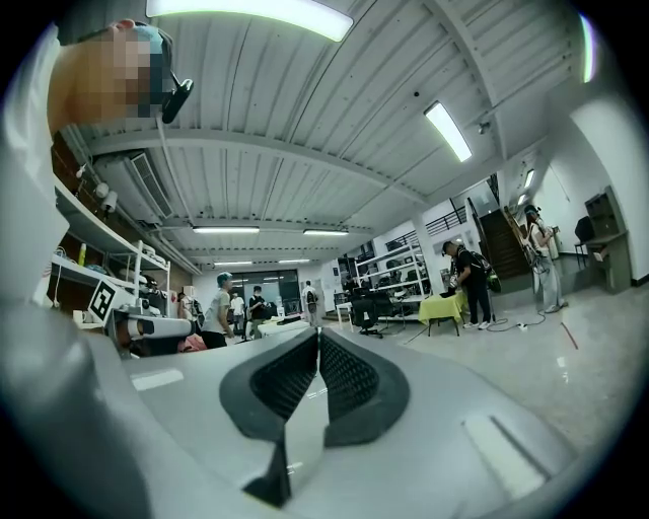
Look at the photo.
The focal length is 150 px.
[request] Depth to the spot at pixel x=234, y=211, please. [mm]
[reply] 2738 mm.
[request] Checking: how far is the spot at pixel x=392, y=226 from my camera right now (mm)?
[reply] 4238 mm.
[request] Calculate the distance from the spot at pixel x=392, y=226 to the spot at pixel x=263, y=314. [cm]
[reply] 419.3 cm.
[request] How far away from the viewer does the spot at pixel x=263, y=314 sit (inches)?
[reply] 128.3 in.
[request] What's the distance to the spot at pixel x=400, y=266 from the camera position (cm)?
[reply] 361.6 cm.
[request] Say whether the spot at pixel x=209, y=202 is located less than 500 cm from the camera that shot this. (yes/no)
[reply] Yes.
